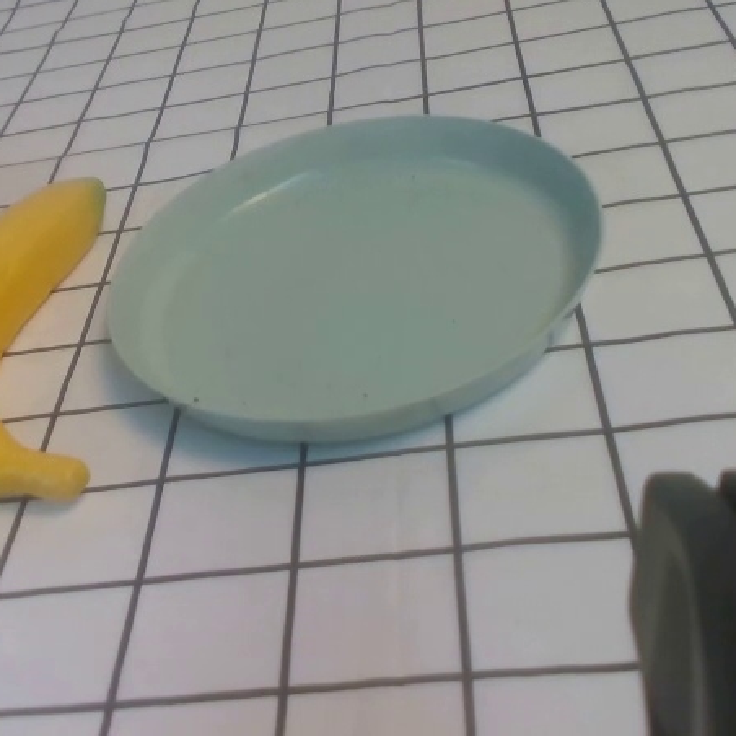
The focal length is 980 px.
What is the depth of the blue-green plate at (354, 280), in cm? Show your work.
Physical size ≈ 19.3 cm
Edge pixels: (110, 327), (599, 235)
Size in pixels = √((599 - 110)² + (327 - 235)²) = 498 px
Distance from the camera = focal length × physical size / size in pixels = 980 × 19.3 / 498 = 38.0 cm
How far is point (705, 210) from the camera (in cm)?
39.7
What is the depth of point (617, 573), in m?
0.280
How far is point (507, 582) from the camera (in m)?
0.286
